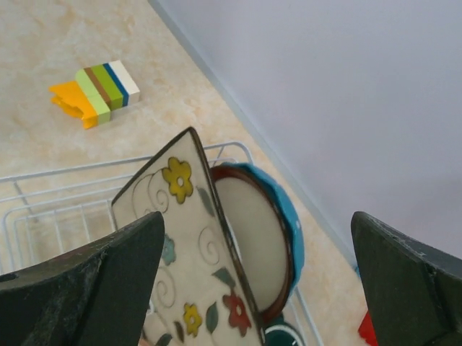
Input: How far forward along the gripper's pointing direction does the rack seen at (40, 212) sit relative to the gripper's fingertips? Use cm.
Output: 14.3 cm in the pointing direction.
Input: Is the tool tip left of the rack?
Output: No
